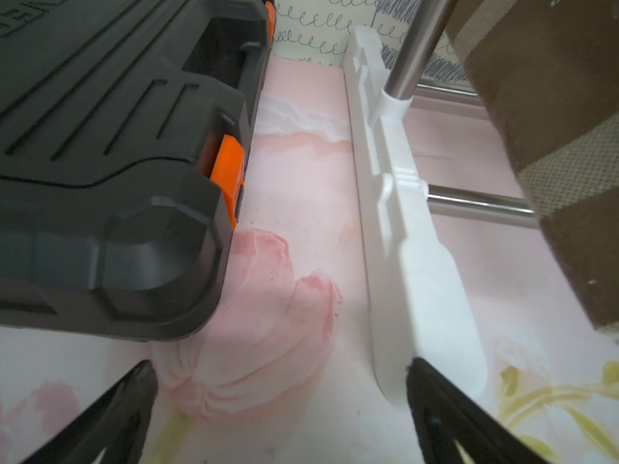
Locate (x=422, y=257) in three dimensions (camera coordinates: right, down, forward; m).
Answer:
(0.059, 0.013, 0.147)

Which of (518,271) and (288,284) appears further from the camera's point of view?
(518,271)

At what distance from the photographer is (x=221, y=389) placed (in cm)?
12.8

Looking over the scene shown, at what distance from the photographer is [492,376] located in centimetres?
16.4

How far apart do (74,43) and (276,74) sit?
0.219 meters

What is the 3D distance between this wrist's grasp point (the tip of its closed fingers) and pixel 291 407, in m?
0.050

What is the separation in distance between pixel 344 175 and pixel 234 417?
18.7 centimetres

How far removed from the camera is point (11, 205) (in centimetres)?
7.6

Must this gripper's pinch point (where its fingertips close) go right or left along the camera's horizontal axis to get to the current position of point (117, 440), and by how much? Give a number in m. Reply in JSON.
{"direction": "left", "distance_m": 0.049}

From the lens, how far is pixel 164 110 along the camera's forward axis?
11.9cm

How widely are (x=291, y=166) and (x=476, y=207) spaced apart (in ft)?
0.483

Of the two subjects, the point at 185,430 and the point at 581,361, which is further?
the point at 581,361

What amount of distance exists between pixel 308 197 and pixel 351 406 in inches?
5.36

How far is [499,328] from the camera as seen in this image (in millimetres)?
184

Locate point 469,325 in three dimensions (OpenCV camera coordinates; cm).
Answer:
(7.3, 4.0, 13.0)

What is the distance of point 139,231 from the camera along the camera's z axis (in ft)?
0.264

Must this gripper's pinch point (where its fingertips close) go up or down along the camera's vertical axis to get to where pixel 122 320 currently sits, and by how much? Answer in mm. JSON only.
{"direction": "up", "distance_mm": 18}

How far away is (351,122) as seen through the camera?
0.285 m

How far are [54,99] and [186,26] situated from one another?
0.384 ft

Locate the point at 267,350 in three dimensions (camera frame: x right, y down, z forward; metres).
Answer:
(-0.024, 0.062, 0.143)

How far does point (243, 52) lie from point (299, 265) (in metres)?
0.195

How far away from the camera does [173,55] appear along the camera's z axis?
15.7 centimetres

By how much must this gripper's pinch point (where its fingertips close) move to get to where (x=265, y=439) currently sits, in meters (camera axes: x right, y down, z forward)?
(-0.011, 0.043, 0.027)

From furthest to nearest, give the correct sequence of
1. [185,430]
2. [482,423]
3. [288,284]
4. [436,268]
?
[288,284] → [436,268] → [185,430] → [482,423]

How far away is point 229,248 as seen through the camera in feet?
0.409

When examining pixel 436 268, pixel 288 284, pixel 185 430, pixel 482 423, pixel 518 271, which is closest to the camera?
pixel 482 423

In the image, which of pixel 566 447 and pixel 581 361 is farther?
pixel 581 361
